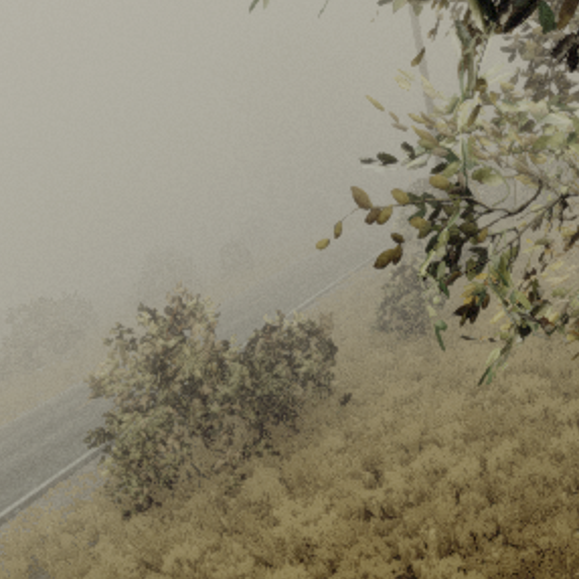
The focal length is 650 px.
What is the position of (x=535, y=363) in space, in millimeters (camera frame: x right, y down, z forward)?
(4618, 1487, 12525)

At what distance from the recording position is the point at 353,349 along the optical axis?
643 inches

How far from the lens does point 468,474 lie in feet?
29.1

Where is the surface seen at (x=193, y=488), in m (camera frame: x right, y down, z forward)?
(-1.68, 3.49, 10.78)

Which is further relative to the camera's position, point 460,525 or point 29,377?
point 29,377

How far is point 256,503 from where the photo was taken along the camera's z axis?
10.4 m

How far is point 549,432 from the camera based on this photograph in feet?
33.1

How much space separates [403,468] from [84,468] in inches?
334

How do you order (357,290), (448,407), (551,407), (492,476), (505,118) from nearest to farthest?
(505,118), (492,476), (551,407), (448,407), (357,290)

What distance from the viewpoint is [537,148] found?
15.8 ft

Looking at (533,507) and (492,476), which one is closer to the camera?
(533,507)

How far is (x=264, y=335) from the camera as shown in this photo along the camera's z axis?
12633 millimetres

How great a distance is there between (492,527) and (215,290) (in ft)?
112

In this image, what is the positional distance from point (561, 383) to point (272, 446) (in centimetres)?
533

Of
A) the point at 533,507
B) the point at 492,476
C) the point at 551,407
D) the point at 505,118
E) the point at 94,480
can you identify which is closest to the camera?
the point at 505,118

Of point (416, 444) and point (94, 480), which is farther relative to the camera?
point (94, 480)

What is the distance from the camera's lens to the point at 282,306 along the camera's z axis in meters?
27.5
